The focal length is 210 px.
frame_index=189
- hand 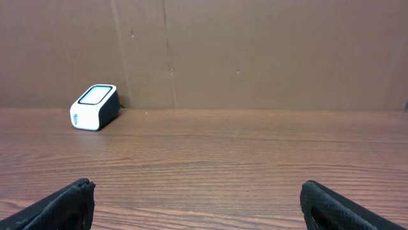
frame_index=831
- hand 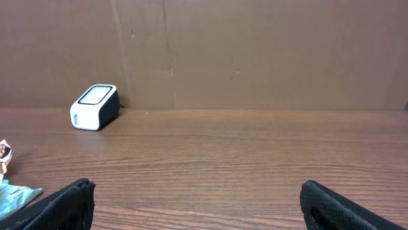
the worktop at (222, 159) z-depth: 41.4 centimetres
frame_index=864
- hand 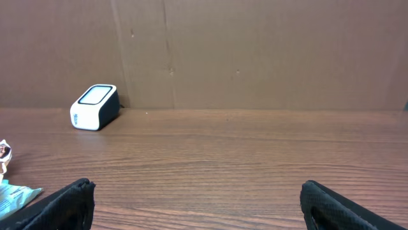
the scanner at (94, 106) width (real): 14.4 centimetres
